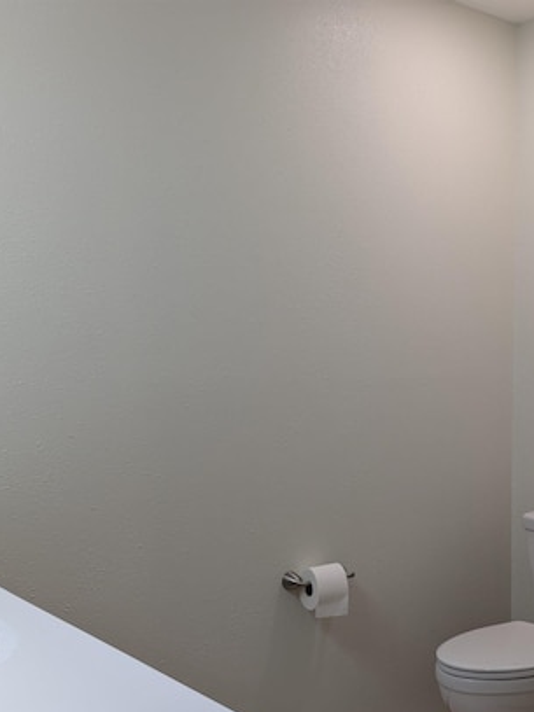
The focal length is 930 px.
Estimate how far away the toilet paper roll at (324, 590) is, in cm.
270.7
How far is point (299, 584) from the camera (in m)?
2.717
